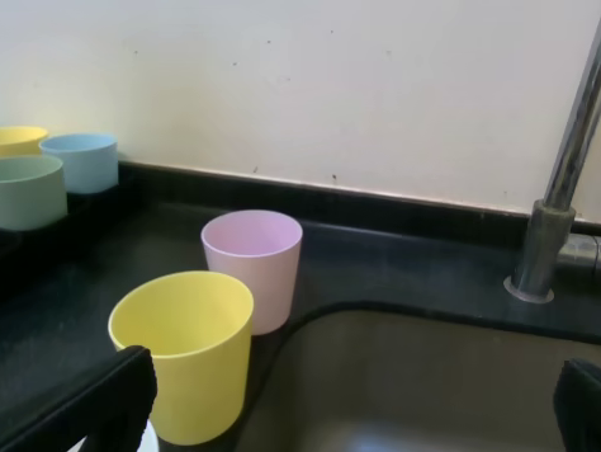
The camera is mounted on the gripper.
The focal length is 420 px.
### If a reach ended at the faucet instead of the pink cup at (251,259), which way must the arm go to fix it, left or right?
left

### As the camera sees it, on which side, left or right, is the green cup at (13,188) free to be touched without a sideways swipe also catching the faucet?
left

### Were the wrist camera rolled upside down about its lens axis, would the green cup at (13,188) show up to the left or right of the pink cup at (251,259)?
right

